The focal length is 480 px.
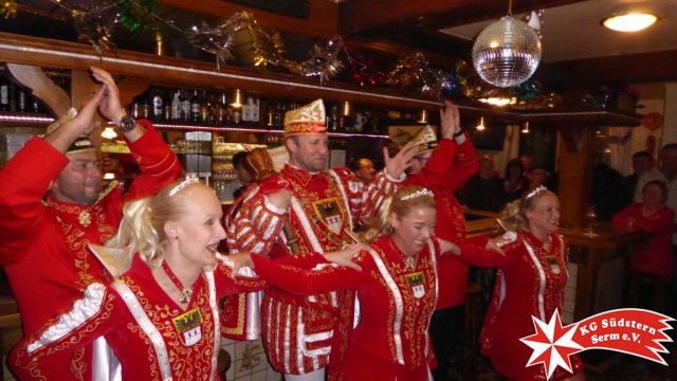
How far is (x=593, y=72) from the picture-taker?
5.49m

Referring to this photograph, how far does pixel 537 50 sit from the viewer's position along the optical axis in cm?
237

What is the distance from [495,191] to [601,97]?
1948 mm

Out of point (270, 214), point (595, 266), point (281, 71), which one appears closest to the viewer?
point (270, 214)

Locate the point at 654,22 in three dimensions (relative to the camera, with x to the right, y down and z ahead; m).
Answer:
(2.56, -1.36, 3.91)

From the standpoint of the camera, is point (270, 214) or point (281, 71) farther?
point (281, 71)

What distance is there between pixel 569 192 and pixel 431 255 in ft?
12.0

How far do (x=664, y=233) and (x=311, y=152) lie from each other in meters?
3.89

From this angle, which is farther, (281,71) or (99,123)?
(281,71)

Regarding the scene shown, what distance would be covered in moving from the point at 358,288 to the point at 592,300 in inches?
127

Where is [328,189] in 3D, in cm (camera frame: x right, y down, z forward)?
(-5, 0, 253)

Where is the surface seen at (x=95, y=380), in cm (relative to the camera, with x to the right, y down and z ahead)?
(-74, 58, 146)

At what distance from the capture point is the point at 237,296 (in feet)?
7.35

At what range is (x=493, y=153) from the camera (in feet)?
33.9

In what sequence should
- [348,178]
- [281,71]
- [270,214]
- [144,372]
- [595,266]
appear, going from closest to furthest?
[144,372] < [270,214] < [348,178] < [281,71] < [595,266]

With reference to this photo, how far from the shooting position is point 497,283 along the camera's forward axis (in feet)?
9.34

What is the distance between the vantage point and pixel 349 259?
199cm

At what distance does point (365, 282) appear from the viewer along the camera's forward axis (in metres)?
2.05

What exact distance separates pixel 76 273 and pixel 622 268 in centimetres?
496

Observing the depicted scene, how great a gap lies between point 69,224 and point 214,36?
120 centimetres

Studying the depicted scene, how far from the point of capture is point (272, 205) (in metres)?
2.11

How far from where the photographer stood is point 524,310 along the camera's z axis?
2.64 metres
